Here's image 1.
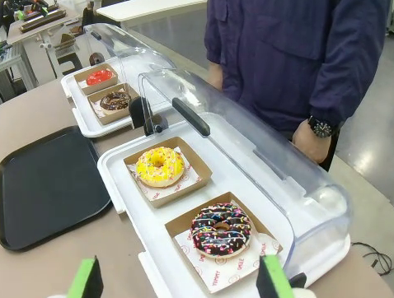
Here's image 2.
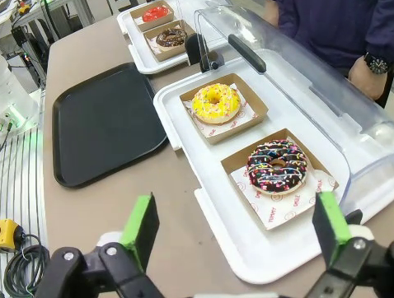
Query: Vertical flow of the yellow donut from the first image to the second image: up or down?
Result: Up
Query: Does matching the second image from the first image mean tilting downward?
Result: Yes
